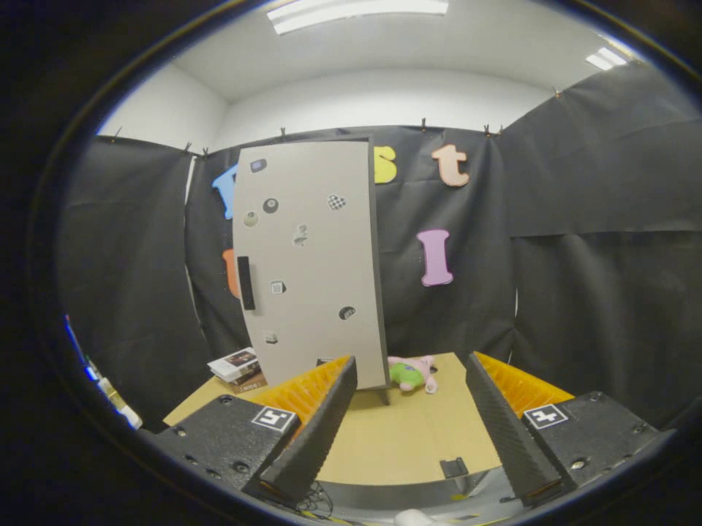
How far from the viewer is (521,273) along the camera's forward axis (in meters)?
1.009

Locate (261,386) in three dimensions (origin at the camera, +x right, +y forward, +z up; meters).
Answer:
(-0.414, 0.810, -0.577)

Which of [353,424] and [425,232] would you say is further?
[425,232]

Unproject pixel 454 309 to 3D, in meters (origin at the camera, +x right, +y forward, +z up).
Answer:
(0.539, 1.140, -0.286)

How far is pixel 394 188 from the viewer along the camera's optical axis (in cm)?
117.1

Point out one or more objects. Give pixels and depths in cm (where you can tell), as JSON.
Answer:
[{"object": "grey shoe cabinet", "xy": [309, 263]}, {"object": "dark handle", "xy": [246, 282]}, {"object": "tan table", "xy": [398, 446]}, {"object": "small box", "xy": [237, 364], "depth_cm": 80.9}, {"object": "green-and-pink plush toy", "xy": [412, 373], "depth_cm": 71.7}]

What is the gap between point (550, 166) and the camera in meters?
0.662

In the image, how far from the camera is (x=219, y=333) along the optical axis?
1.135 m

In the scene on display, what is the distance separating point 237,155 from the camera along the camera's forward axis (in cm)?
110.1

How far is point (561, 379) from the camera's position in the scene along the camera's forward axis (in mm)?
608

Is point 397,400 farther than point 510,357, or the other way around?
point 510,357

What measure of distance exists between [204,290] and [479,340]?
5.182 ft

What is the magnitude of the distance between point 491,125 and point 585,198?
930mm

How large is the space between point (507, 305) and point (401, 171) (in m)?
1.043

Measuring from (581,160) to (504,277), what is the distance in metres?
0.833

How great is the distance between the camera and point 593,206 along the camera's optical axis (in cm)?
47.2

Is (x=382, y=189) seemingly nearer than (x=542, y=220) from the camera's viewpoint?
No

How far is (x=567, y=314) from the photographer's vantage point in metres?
0.652
